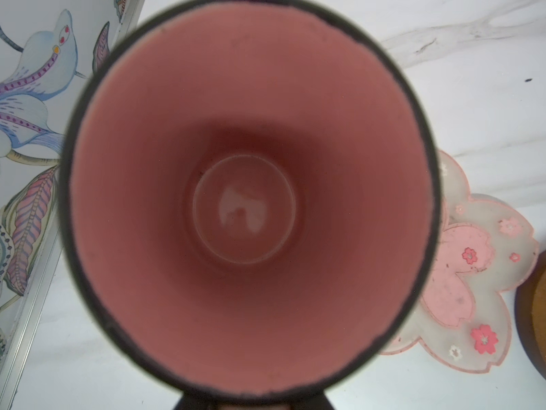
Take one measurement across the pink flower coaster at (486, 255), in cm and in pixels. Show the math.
Physical size ≈ 12.2 cm
Edges: (442, 362), (490, 199)
Size in the image = √((490 − 442)² + (362 − 199)²) = 170 px
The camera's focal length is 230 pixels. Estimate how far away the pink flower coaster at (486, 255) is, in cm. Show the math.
Depth = focal length × physical size / size in the image = 230 × 12.2 / 170 = 16.5 cm
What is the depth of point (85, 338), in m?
0.193
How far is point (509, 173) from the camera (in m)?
0.182
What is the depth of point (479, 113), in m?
0.190
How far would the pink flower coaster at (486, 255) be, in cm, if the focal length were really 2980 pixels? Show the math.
Depth = focal length × physical size / size in the image = 2980 × 12.2 / 170 = 213.9 cm
